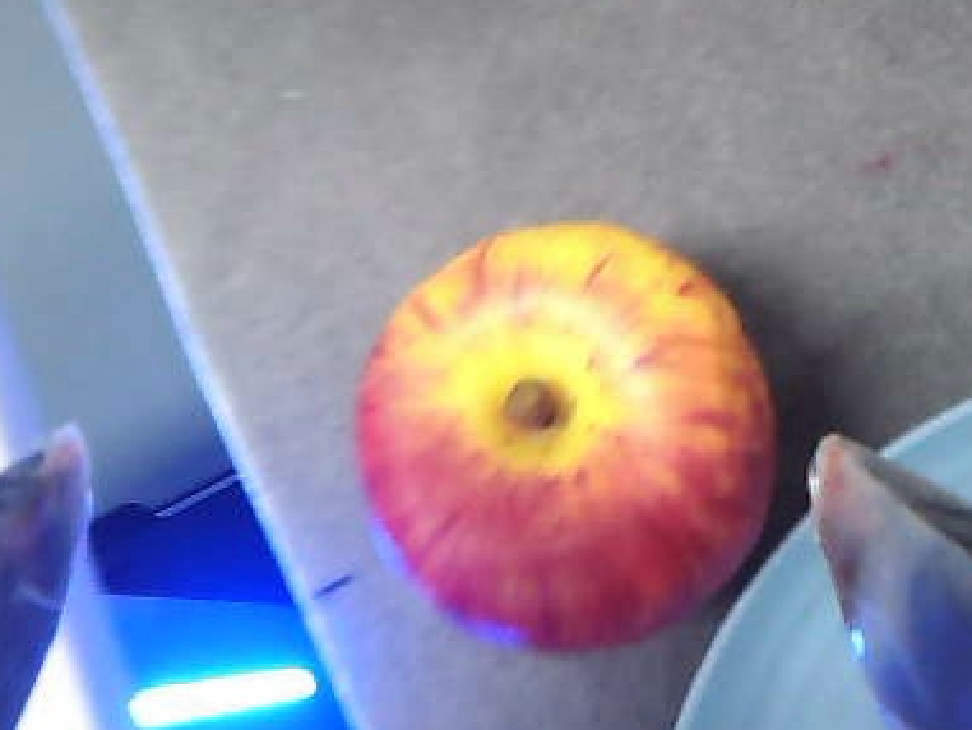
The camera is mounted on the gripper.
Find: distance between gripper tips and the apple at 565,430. About 2 in straight-line.
